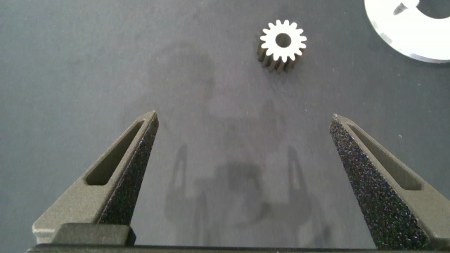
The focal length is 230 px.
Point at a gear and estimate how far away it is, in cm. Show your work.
Pixel: (282, 46)
Endpoints: (260, 39), (301, 53)
Size in pixels = √((301 - 260)² + (53 - 39)²) = 43 px
Real size ≈ 3.9 cm
Distance = focal length × real size / size in pixels = 230 × 3.9 / 43 = 20.9 cm
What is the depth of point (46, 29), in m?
0.234
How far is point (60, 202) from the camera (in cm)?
6.9
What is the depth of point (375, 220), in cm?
8.6
